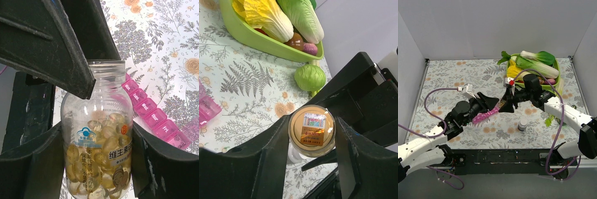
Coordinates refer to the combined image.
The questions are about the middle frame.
Euclidean distance, fingertips → the bottle at (312, 131)? Tell me briefly.
Answer: Something like 2.0 cm.
